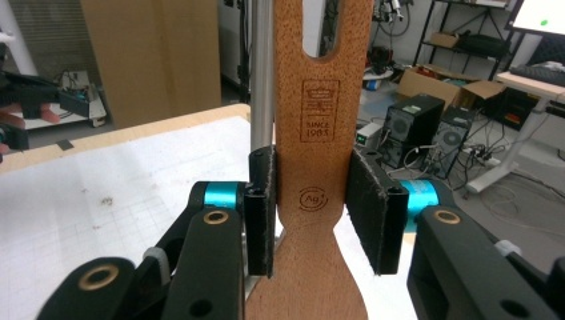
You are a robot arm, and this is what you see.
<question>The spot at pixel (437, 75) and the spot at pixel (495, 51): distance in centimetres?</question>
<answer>About 42.4 centimetres, straight-line.</answer>
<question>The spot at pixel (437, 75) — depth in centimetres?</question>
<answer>Depth: 243.1 centimetres.</answer>
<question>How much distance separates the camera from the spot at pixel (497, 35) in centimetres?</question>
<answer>Roughly 244.4 centimetres.</answer>
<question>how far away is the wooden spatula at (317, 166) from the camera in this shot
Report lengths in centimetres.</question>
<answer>8.9 centimetres, roughly.</answer>
